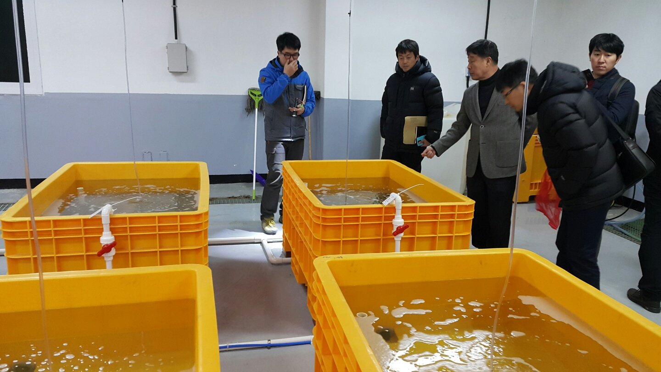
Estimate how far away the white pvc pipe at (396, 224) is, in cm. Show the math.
Edge pixels: (398, 195), (398, 252)
Actual size: about 21.1 cm
Size in pixels = 252 - 195 = 57 px
Focal length: about 440 px
Depth = focal length * actual size / size in pixels = 440 * 21.1 / 57 = 162.9 cm
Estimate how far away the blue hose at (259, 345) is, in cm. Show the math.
Edge pixels: (219, 348), (311, 342)
Actual size: about 38.1 cm
Size in pixels = sqrt((311 - 219)^2 + (348 - 342)^2) = 92 px
Depth = focal length * actual size / size in pixels = 440 * 38.1 / 92 = 182.2 cm
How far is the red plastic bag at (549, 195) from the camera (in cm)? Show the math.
Edge pixels: (546, 169), (551, 227)
Actual size: about 37.2 cm
Size in pixels = sqrt((551 - 546)^2 + (227 - 169)^2) = 58 px
Depth = focal length * actual size / size in pixels = 440 * 37.2 / 58 = 282.2 cm
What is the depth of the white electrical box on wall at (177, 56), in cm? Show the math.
Edge pixels: (177, 42), (177, 72)
Actual size: about 29.6 cm
Size in pixels = 72 - 42 = 30 px
Depth = focal length * actual size / size in pixels = 440 * 29.6 / 30 = 434.1 cm
